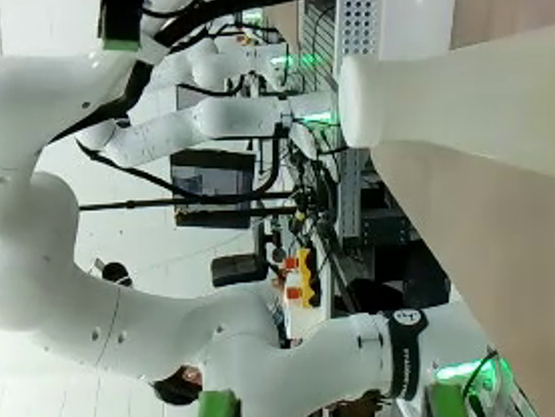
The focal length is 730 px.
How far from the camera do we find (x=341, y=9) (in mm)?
856

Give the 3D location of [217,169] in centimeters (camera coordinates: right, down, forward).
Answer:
(-23.4, -15.3, 282.5)

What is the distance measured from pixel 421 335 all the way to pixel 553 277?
17.09 inches

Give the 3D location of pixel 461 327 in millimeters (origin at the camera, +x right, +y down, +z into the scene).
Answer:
(244, 157, 931)

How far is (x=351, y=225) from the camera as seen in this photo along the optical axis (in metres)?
2.06

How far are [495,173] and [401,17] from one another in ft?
0.60

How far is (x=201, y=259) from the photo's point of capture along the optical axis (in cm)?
448.4

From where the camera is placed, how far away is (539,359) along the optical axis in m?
0.54

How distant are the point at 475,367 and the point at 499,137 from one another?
655mm

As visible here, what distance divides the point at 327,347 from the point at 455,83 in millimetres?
645

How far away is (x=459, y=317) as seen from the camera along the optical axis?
0.94m

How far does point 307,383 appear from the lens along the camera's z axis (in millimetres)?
897

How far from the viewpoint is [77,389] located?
357.2cm

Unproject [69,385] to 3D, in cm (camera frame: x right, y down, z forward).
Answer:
(-109.3, 91.6, 361.1)

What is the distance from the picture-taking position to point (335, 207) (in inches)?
82.87

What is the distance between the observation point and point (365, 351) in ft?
3.02
